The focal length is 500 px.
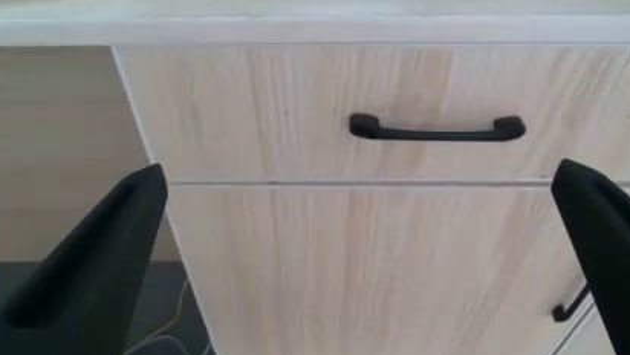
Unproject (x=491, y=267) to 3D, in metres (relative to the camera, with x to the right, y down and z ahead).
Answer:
(0.201, 0.102, 0.558)

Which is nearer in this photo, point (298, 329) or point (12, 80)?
point (298, 329)

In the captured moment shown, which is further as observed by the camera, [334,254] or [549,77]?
[334,254]

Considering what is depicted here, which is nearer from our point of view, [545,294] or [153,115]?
[153,115]

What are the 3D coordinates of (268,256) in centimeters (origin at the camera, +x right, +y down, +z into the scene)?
(-4.9, 8.4, 53.1)

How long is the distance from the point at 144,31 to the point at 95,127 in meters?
0.814

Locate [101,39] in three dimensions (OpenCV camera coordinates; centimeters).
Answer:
(-13.7, -8.9, 32.8)

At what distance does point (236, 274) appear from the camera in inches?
21.98

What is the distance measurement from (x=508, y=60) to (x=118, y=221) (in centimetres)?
31.1

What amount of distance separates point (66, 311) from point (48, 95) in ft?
3.447

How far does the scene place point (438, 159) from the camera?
1.370 feet

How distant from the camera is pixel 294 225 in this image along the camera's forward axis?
48.6 centimetres

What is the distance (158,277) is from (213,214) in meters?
0.891

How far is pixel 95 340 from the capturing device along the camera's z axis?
3.24 inches

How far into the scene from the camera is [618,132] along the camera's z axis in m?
0.398

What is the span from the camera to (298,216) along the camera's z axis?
18.71 inches

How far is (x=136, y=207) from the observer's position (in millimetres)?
106

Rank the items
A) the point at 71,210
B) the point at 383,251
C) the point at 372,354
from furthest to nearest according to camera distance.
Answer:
the point at 71,210, the point at 372,354, the point at 383,251

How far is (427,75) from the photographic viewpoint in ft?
1.157

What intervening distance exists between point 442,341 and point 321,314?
20.3 centimetres

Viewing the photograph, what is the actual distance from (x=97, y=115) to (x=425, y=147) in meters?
0.831

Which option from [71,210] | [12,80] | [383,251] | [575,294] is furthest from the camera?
[71,210]

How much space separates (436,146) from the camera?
15.92 inches
